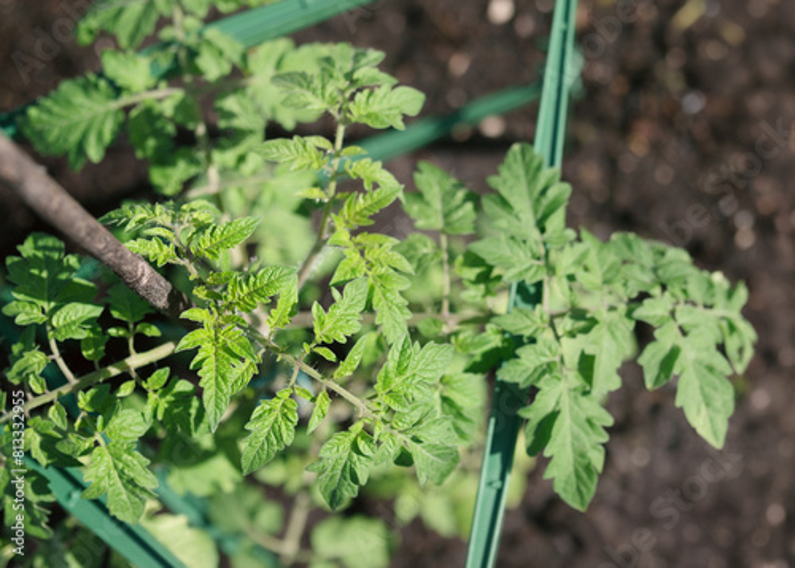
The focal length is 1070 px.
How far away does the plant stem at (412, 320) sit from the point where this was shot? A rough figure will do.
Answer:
62cm
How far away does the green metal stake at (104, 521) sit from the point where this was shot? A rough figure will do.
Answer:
58cm
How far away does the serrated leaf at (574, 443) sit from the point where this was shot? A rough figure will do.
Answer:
58cm
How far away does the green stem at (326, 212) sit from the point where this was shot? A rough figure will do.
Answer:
58cm
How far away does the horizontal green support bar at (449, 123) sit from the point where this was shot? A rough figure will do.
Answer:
88cm
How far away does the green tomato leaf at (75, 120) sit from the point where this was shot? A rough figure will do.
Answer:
64cm
